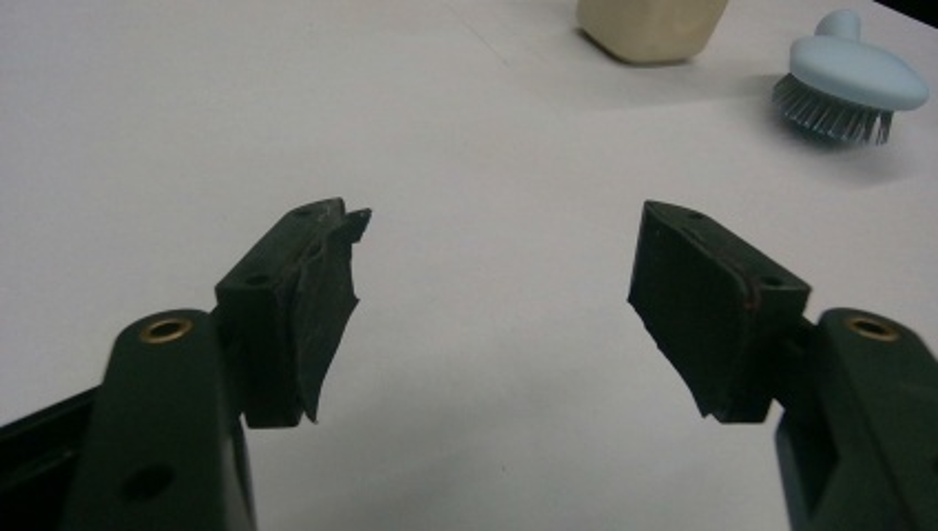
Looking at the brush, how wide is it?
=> approx. 3.0 inches
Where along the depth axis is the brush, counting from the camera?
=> approx. 10.4 inches
